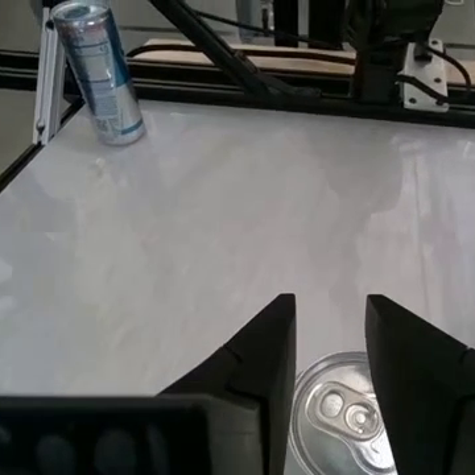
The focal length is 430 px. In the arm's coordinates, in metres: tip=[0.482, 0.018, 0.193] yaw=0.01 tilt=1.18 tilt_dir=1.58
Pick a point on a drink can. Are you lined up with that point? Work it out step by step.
Drink can: pixel (337, 430)
Spot straight below the gripper: (322, 421)
Error right in the image ≈ 0.005 m
Error up in the image ≈ -0.003 m
Image right, in the arm's axes = (cos(yaw), sin(yaw)) = (cos(0.01), sin(0.01)) = (1.000, 0.010)
Image up, in the arm's axes = (-sin(yaw), cos(yaw)) = (-0.010, 1.000)
Move = error right × image right + error up × image up = 0.005 × (1.000, 0.010) + (-0.003) × (-0.010, 1.000) = (0.005, -0.003) m
New position = tip + move = (0.482, 0.018) + (0.005, -0.003) = (0.487, 0.015) m
Distance to move = √(0.005² + (-0.003)²) = 0.006 m
Lined up (within 0.02 m)? 0.006 < 0.02, so yes
